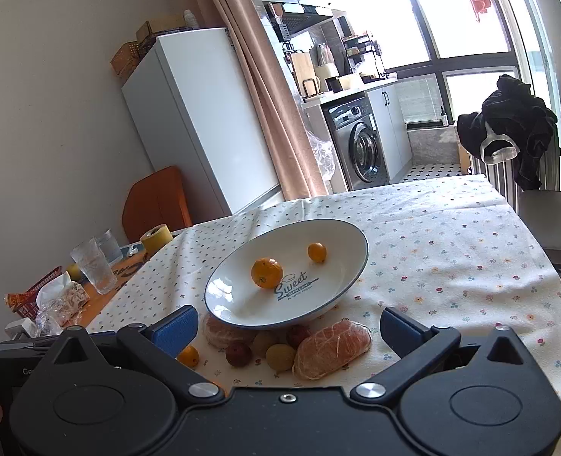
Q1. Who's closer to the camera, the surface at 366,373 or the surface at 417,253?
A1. the surface at 366,373

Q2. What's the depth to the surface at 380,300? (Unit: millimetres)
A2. approx. 277 mm

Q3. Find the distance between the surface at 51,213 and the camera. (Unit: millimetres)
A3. approx. 1061 mm

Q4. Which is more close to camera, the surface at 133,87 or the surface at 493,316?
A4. the surface at 493,316

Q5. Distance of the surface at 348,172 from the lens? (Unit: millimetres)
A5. approx. 1793 mm

